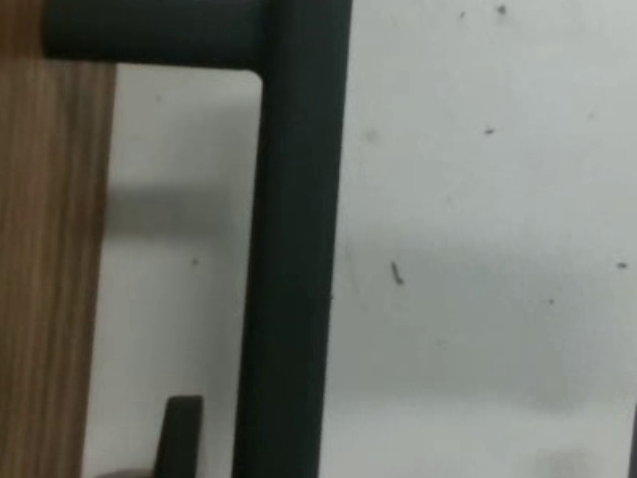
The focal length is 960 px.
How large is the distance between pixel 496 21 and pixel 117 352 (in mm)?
127

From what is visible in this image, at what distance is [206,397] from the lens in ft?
0.796

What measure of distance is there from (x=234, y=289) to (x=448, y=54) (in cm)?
8.0

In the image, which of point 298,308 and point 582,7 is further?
point 582,7

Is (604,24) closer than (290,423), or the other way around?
(290,423)

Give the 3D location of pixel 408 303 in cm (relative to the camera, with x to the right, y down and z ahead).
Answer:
(2.2, 1.6, 24.0)

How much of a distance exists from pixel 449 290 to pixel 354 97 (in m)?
0.055

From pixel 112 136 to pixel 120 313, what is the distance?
4.6 centimetres

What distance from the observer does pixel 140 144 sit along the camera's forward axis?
248 millimetres

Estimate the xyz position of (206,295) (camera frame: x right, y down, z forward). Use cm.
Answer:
(-2.9, 1.4, 24.4)

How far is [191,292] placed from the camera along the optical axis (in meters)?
0.244

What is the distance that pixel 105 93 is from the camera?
0.239 metres

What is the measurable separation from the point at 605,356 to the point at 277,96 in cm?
11.4

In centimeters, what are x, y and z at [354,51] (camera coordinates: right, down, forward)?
(0.9, -4.8, 25.0)

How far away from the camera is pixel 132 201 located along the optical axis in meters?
0.247

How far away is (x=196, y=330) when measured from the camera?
0.243 m

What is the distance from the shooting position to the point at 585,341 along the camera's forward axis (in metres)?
0.237

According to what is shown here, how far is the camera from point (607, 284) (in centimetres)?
23.8

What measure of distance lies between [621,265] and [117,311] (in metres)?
0.126

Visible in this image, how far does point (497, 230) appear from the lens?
241 mm

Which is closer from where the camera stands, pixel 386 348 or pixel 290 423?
pixel 290 423
